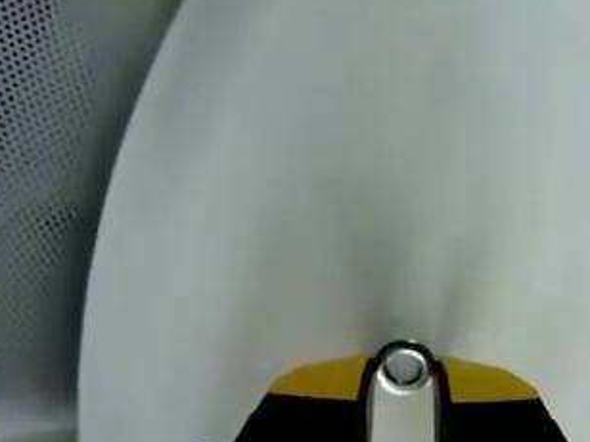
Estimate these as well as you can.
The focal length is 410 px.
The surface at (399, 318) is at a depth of 0.122 m.
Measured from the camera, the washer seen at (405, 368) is 0.119 m away.
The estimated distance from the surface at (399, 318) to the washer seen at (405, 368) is 0.016 m.
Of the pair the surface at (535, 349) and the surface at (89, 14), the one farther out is the surface at (89, 14).
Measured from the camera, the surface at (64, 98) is 0.148 m away.
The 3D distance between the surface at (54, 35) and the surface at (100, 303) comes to 0.109 m.
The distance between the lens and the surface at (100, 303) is 0.152 m.
